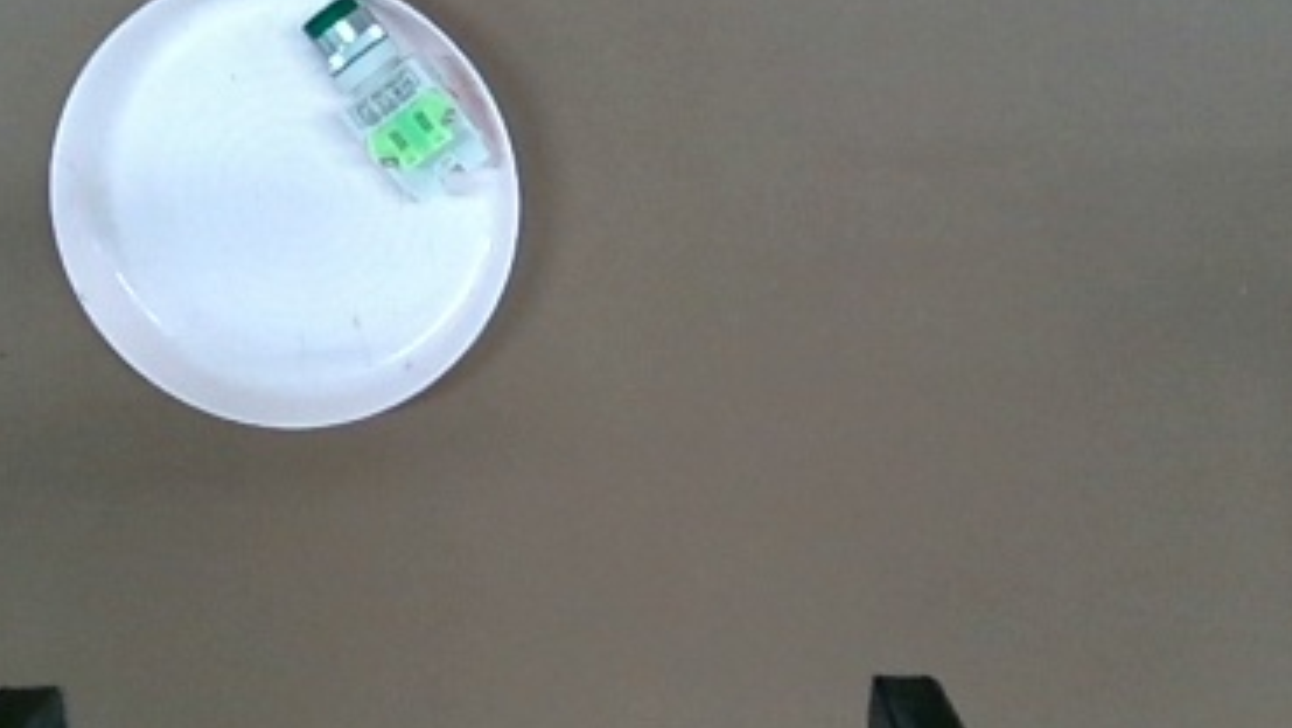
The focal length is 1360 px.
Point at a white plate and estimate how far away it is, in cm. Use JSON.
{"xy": [246, 253], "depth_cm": 55.6}
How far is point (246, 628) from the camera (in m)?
0.590
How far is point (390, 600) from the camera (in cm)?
58.6
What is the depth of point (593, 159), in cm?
54.9
